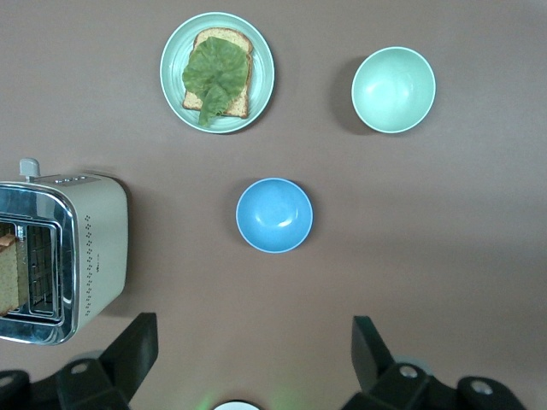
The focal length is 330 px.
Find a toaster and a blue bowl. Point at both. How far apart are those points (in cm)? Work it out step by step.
Toaster: at (64, 256), depth ≈ 48.2 cm
Blue bowl: at (274, 215), depth ≈ 62.9 cm
Offset across the image ≈ 31.3 cm
Depth offset = 62.9 - 48.2 = 14.7 cm
Total distance = sqrt(offset across the image^2 + depth offset^2) = sqrt(31.3^2 + 14.7^2) = 34.6 cm
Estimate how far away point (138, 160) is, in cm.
62.8
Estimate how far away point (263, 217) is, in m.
0.629
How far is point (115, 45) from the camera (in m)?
0.590
